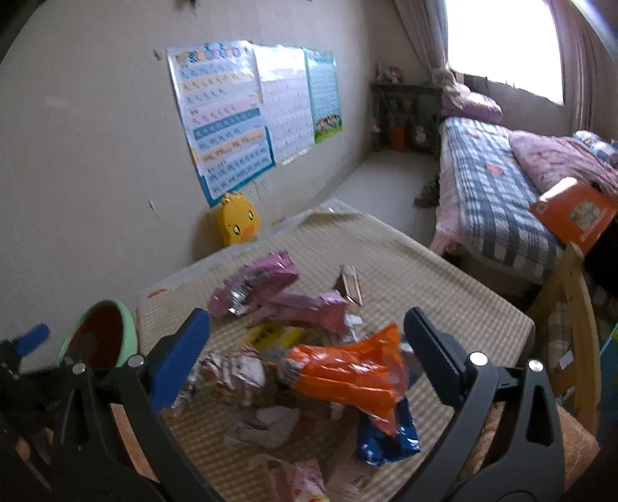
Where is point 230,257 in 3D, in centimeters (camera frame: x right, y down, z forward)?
(-15.7, 3.1, 47.0)

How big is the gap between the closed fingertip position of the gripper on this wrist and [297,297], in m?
0.120

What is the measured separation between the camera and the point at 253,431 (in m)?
0.166

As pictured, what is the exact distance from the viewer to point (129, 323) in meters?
0.313

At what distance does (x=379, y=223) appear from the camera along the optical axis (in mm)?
492

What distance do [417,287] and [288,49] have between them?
115.2 centimetres

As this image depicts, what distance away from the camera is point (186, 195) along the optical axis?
2.248ft

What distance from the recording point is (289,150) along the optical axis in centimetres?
109.0

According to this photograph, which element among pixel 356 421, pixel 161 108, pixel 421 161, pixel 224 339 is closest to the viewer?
pixel 356 421

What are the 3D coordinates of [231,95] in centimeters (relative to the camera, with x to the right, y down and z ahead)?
(-27.5, -53.1, 71.2)

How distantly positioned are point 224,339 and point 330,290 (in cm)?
18.1

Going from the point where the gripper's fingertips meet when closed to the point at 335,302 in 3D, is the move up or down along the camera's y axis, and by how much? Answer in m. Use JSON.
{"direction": "down", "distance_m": 0.024}

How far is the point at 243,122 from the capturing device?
0.803 metres

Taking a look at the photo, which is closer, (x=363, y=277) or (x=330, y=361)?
(x=330, y=361)

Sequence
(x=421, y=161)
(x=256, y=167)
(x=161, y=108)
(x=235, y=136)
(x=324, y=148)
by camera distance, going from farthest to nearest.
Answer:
(x=421, y=161) → (x=324, y=148) → (x=256, y=167) → (x=235, y=136) → (x=161, y=108)

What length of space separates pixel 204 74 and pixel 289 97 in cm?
49.4

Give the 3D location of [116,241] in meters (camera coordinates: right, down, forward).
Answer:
(-0.529, -0.003, 0.502)

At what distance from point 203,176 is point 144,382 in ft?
2.551

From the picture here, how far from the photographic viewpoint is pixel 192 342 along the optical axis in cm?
8.8

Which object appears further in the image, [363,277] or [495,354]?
[363,277]

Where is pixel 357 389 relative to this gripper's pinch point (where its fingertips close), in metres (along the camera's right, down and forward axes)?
(0.040, 0.085, 0.037)

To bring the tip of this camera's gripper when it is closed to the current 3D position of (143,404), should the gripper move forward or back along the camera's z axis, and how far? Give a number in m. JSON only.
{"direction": "back", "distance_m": 0.086}

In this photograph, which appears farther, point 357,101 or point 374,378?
point 357,101

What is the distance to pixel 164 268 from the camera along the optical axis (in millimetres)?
666

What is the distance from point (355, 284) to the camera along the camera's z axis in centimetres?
31.6

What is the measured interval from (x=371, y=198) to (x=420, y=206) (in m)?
0.320

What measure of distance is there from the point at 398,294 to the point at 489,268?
0.208 m
